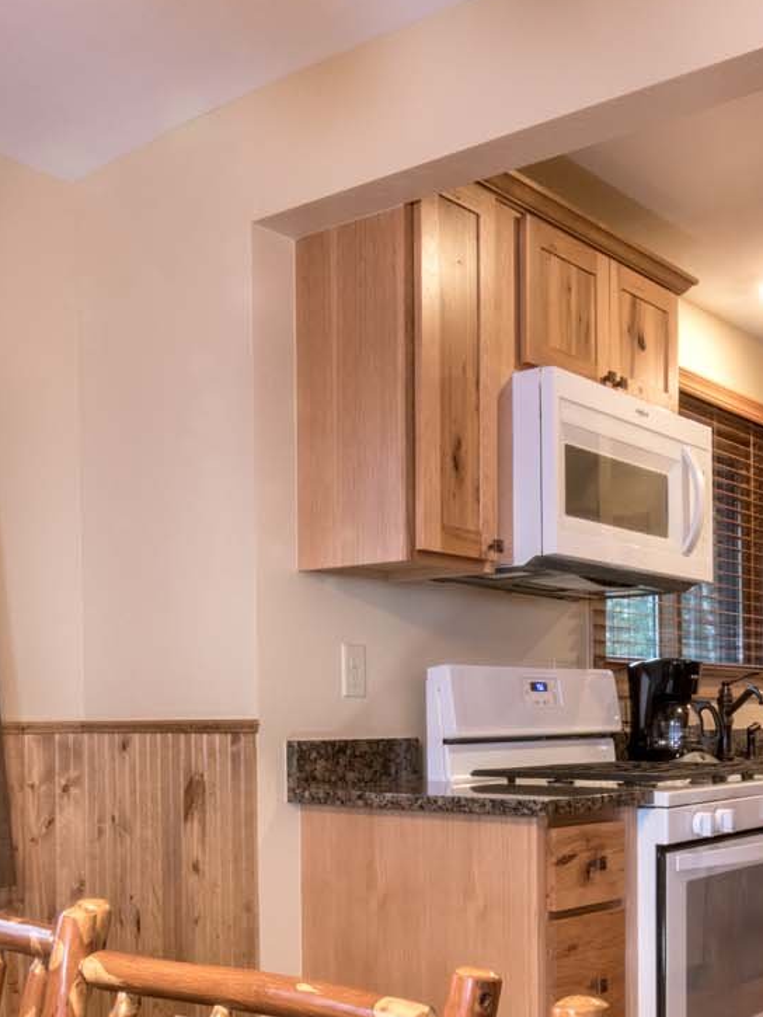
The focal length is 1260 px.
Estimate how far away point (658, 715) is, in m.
3.55
